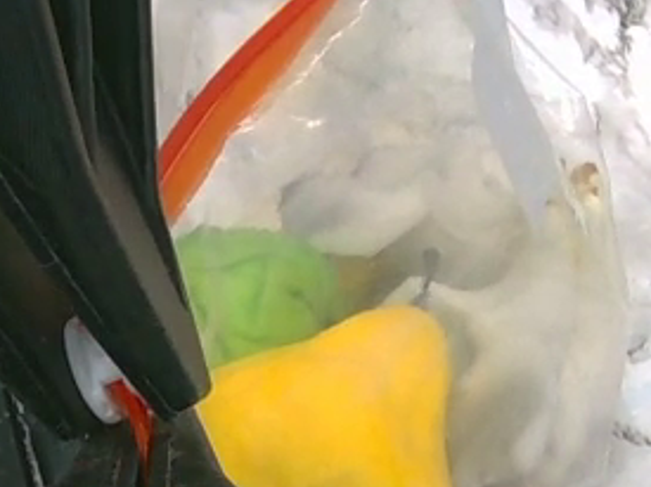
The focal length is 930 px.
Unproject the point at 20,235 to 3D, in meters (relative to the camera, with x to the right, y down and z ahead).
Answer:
(-0.034, -0.001, 0.099)

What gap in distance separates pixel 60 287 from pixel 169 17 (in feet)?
1.412

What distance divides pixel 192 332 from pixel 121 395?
13mm

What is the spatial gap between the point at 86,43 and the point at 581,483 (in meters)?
0.279

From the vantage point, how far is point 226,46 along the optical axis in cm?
48.9

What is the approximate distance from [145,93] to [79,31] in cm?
2.7

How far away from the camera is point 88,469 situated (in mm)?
107

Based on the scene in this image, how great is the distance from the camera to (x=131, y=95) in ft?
0.415

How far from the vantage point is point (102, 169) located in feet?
0.338

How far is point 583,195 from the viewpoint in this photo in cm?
38.8

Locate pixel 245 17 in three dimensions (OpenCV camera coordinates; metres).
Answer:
(-0.044, -0.119, 0.498)

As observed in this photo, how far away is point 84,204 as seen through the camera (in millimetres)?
96

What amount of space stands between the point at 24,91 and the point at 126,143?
3.8 centimetres

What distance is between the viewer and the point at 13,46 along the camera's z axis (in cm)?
8.4

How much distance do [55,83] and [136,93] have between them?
0.039 m

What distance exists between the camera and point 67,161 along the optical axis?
0.092 metres

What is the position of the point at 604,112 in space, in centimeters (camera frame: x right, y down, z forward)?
(11.7, -5.5, 42.0)

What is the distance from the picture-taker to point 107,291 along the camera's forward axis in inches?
4.07
